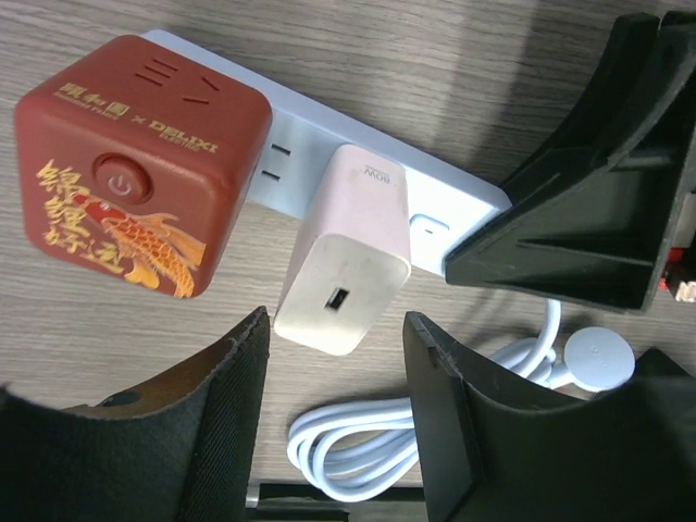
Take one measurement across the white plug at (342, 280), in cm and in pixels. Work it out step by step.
True size ≈ 7.6 cm
Edge pixels: (315, 347), (392, 162)
Size in the image = √((392 - 315)² + (347 - 162)²) = 200 px
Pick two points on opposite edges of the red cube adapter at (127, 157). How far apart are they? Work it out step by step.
True size ≈ 7.4 cm
Edge pixels: (89, 266), (166, 50)
Size in the image = √((166 - 89)² + (266 - 50)²) = 229 px
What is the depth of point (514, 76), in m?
0.20
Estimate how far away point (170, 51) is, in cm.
14.1
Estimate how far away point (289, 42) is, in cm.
18.2
